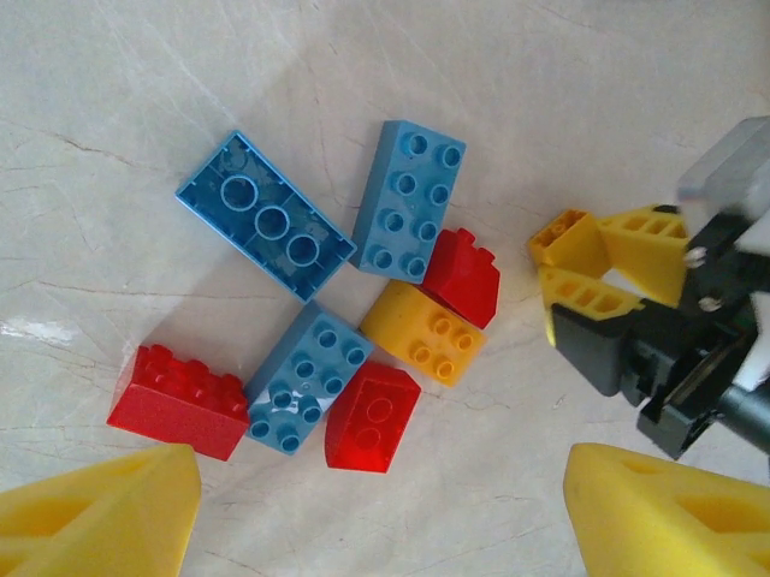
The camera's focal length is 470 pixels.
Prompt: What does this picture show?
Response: Colorful toy building bricks on a light surface, with a yellow-fingered robot gripper reaching in from the right.

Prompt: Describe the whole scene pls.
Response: Several blue, red and yellow toy building bricks are scattered on a pale, creased surface, some upright and others tipped over. On the right, a gripper with yellow fingers and black joints is at a small yellow brick. Two more yellow fingertips poke in at the bottom corners.

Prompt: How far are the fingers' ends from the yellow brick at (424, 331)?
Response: about 12.9cm

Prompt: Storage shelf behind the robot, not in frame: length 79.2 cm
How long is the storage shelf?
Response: 79.2 cm

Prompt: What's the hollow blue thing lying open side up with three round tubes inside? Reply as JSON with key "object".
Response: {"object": "upside-down toy building brick"}

